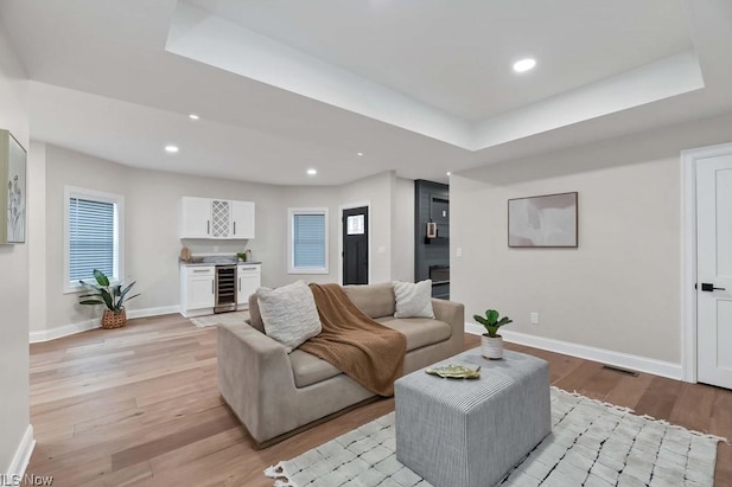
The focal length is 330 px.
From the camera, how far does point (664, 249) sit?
306cm

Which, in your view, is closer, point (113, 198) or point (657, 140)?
point (657, 140)

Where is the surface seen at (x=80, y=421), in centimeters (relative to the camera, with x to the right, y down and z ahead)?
(-197, 122, 231)

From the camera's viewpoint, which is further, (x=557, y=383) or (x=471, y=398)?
(x=557, y=383)

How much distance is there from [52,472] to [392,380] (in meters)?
2.07

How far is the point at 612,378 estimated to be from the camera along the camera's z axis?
118 inches

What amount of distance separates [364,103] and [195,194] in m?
4.61

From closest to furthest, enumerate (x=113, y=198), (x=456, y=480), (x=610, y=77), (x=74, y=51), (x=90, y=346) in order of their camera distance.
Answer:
(x=456, y=480)
(x=74, y=51)
(x=610, y=77)
(x=90, y=346)
(x=113, y=198)

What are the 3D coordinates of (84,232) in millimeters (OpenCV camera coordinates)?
(-4079, -156, 4843)

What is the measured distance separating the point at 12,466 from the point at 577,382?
12.5 feet

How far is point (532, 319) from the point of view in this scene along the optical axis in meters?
3.95

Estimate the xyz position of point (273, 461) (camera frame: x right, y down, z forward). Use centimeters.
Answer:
(-52, 122, 187)

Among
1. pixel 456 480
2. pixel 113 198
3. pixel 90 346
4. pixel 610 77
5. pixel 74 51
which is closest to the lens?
pixel 456 480

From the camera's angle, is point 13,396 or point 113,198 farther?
point 113,198

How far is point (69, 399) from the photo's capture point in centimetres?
262

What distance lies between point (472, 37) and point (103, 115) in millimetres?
3487

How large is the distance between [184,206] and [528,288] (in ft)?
18.1

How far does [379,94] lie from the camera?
2.85 metres

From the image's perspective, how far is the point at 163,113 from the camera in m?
3.24

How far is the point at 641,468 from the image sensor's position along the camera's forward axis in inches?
70.3

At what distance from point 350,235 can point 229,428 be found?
180 inches

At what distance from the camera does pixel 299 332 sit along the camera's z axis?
97.3 inches

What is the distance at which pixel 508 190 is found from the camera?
4.18 meters
